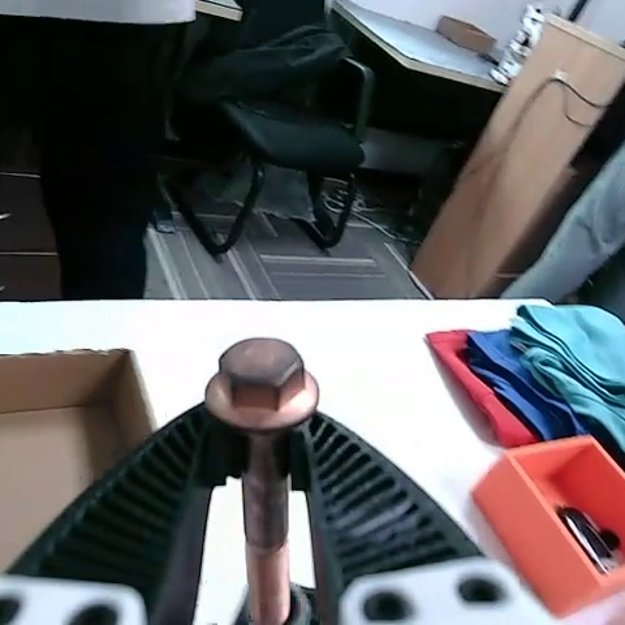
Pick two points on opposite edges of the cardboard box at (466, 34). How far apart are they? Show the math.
Actual size ~ 26.3 cm
Edge pixels: (439, 21), (493, 48)
Apparent size = sqrt((493 - 439)**2 + (48 - 21)**2) = 60 px
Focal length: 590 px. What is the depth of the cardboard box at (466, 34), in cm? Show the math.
Depth = focal length * actual size / apparent size = 590 * 26.3 / 60 = 258.6 cm
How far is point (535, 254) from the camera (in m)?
1.961
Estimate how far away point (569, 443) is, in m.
0.455
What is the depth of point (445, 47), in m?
2.268
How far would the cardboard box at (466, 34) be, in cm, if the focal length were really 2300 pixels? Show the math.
Depth = focal length * actual size / apparent size = 2300 * 26.3 / 60 = 1008.2 cm
